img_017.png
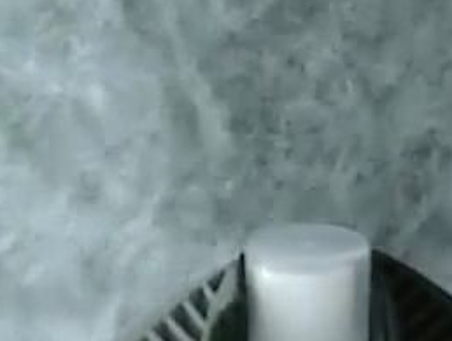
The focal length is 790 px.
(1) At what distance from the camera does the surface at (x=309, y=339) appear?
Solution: Approximately 11.9 centimetres
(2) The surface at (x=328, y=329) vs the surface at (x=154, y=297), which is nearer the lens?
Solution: The surface at (x=328, y=329)
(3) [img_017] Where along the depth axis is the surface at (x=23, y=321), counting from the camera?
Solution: Approximately 14.6 centimetres
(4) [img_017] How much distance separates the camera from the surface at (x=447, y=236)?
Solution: Approximately 12.8 centimetres
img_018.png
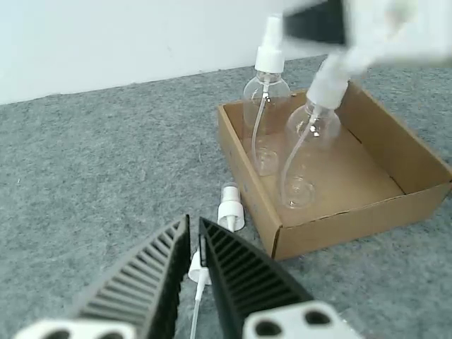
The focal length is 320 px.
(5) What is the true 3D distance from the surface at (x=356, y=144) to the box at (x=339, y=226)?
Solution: Approximately 18.6 centimetres
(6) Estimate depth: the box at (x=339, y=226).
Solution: Approximately 28.0 centimetres
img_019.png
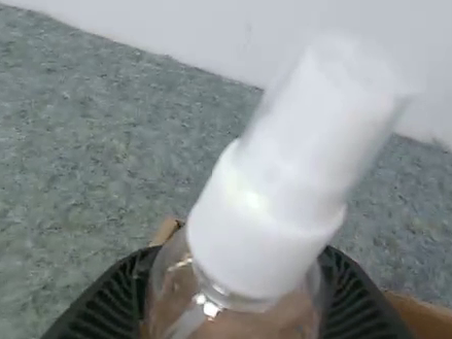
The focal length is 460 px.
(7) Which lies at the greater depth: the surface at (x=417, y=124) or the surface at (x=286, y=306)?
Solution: The surface at (x=417, y=124)
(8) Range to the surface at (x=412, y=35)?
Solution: Approximately 36.3 centimetres
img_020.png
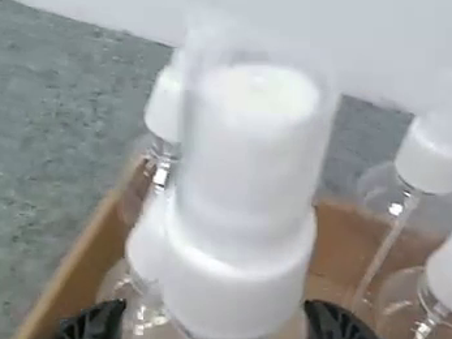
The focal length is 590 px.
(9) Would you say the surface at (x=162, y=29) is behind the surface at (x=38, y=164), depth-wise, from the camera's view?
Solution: Yes
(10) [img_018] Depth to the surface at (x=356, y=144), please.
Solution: Approximately 42.8 centimetres
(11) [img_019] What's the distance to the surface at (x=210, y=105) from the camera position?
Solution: Approximately 41.7 centimetres
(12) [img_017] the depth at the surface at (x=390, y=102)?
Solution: Approximately 12.8 centimetres
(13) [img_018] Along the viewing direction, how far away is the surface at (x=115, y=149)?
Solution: Approximately 43.0 centimetres
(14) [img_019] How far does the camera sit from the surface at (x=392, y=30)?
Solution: Approximately 36.5 centimetres
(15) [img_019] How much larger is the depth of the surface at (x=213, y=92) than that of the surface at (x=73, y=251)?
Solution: Approximately 10.7 centimetres
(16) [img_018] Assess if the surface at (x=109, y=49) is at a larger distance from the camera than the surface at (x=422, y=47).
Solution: Yes
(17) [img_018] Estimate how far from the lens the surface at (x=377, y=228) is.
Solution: Approximately 30.2 centimetres
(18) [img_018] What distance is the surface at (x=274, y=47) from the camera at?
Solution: Approximately 28.8 centimetres
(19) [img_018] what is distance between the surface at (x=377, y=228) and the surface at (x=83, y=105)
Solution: Approximately 43.9 centimetres
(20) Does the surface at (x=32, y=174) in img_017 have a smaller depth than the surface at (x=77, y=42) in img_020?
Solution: Yes
